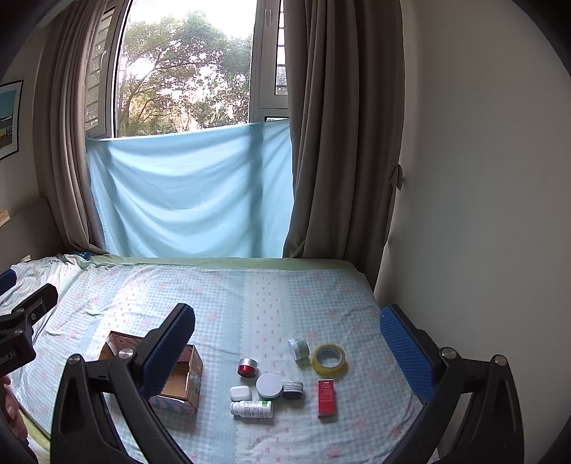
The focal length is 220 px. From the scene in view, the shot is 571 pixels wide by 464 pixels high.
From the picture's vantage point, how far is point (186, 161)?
94.1 cm

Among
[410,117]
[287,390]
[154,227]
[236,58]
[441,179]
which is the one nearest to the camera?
[287,390]

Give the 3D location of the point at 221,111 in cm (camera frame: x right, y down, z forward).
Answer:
(-32.5, -65.7, 92.0)

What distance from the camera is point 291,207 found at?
110.6 centimetres

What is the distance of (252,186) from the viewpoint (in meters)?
1.04

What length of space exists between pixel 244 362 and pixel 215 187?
2.686 ft

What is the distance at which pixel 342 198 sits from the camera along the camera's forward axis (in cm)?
88.2

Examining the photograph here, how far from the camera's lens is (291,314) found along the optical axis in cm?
71.2

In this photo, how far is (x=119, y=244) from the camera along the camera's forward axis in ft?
3.71

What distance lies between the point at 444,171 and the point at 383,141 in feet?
0.99

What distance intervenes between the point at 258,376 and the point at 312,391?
0.499 feet

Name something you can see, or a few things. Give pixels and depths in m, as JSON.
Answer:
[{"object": "white bottle", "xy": [251, 409], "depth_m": 0.399}, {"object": "red box", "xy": [327, 397], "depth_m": 0.429}, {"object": "yellow tape roll", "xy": [328, 358], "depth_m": 0.564}, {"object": "white-lidded jar", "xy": [268, 385], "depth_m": 0.452}, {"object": "dark jar", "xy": [293, 389], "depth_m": 0.444}, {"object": "white case", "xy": [241, 392], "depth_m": 0.456}]

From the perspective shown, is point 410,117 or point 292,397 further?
point 410,117

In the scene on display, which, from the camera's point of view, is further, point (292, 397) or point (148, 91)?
point (148, 91)

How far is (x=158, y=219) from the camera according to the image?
3.474 ft

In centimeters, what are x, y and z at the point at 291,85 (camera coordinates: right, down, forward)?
(2.1, -62.6, 70.8)

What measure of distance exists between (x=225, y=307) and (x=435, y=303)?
0.73m

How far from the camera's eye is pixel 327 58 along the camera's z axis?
58.2 centimetres
